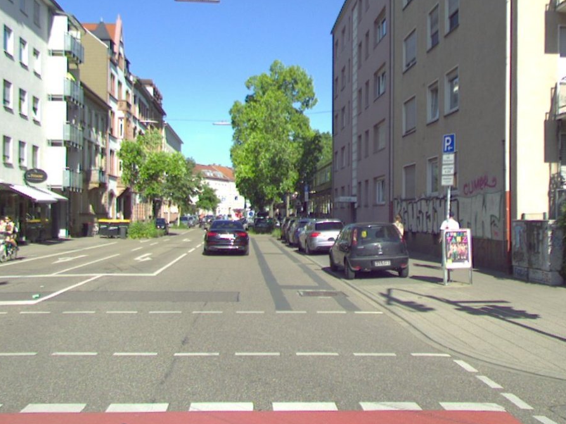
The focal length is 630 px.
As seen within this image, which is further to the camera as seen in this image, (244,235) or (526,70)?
(244,235)

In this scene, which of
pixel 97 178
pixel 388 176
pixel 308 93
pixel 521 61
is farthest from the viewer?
pixel 308 93

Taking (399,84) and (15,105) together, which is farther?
(15,105)

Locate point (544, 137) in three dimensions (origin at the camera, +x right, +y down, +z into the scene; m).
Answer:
(6.77, -1.88, 16.19)

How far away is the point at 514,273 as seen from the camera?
16.4m

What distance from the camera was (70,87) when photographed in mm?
39746

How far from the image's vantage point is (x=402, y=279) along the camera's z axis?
1612 centimetres

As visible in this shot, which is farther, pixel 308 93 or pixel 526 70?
pixel 308 93

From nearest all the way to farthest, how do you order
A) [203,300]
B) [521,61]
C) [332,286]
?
[203,300] → [332,286] → [521,61]

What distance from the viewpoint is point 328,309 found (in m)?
11.0

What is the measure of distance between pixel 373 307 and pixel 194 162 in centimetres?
6401

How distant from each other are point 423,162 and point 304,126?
45.9m

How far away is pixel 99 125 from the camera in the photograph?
5377 cm

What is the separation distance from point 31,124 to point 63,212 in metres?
8.62

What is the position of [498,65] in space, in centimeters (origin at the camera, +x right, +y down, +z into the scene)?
(596, -394, 1733)

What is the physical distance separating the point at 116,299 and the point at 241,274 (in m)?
6.01

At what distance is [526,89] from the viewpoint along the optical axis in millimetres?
16133

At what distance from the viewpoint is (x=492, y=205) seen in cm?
1793

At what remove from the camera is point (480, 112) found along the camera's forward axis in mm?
18664

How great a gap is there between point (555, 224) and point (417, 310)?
4853 mm

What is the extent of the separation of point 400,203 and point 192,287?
52.2ft

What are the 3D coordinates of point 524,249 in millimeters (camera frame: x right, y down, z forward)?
(5798, 879, 15077)

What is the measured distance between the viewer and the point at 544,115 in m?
16.1
